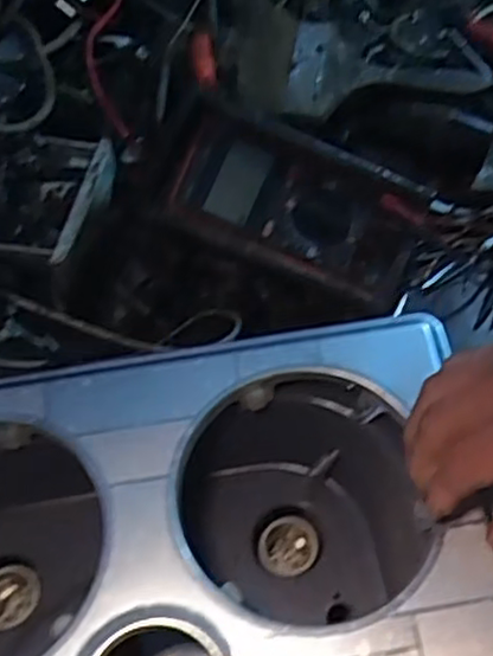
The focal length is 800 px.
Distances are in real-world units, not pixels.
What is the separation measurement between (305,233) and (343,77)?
0.465 ft

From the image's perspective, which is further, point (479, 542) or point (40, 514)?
point (40, 514)

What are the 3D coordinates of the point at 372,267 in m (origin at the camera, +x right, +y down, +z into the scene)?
(0.096, -0.046, 0.599)

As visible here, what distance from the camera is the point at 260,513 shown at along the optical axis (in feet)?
1.614

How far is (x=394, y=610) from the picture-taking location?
0.381 meters

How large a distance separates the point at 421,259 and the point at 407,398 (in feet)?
0.827

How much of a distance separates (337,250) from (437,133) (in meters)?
0.148

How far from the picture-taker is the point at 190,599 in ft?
1.258

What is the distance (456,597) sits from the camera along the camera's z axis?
38.4 centimetres

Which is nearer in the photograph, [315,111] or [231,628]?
[231,628]

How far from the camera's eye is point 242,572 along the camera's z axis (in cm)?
47.8

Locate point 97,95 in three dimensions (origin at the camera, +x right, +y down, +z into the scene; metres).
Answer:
(-0.131, -0.206, 0.706)

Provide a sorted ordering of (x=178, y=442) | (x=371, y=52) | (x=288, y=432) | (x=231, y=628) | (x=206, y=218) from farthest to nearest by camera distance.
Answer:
(x=371, y=52) > (x=206, y=218) > (x=288, y=432) > (x=178, y=442) > (x=231, y=628)

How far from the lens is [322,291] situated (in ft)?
1.970

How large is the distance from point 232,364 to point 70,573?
0.541 feet

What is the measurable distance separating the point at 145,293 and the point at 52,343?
0.091 metres

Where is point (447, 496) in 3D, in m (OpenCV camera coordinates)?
(0.094, 0.079, 0.370)

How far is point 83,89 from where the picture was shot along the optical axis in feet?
2.317

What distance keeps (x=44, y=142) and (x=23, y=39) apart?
0.103 m

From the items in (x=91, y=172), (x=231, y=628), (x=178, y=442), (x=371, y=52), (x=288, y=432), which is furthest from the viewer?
(x=371, y=52)

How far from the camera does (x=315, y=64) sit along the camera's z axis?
64.2cm

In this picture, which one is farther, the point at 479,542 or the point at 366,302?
the point at 366,302

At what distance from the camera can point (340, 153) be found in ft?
1.937
